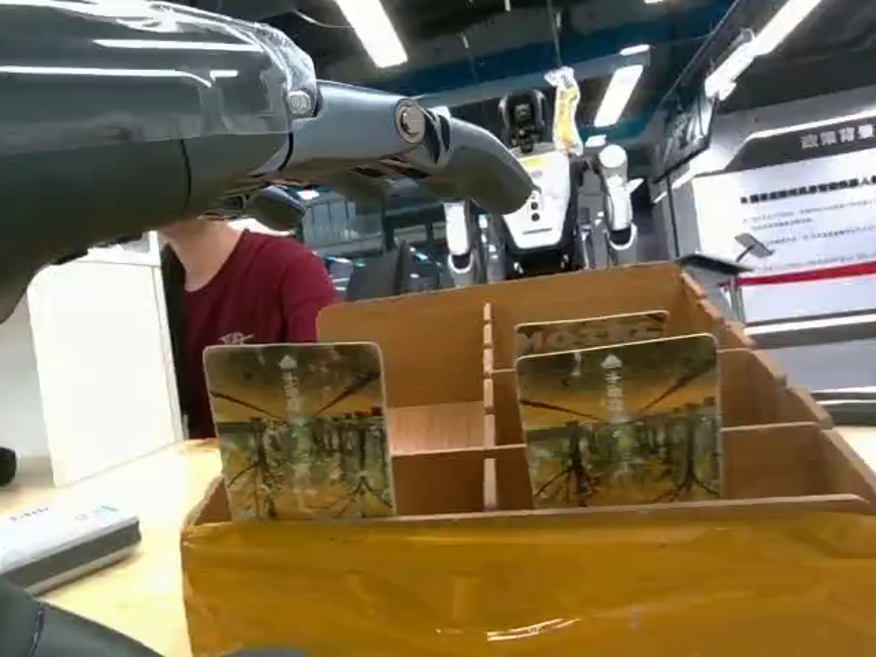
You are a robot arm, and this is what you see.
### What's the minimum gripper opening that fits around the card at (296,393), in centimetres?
5.0 centimetres

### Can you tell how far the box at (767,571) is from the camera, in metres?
0.142 metres

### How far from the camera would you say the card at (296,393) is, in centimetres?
16.5 centimetres

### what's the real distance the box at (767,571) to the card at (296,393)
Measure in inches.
5.0 inches

